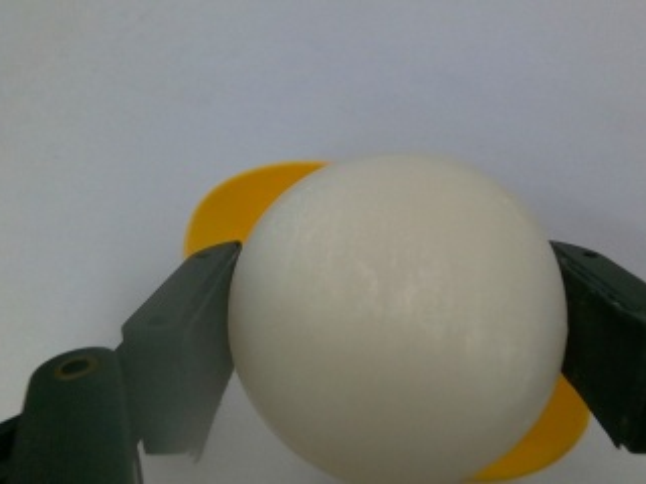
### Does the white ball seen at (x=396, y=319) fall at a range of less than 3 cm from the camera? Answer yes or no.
No.

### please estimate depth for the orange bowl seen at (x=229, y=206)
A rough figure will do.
Roughly 15 cm.

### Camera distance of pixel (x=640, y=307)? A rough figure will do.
Looks like 7 cm.

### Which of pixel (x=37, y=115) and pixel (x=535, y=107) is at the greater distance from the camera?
pixel (x=37, y=115)

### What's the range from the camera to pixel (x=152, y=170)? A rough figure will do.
I'd estimate 24 cm.

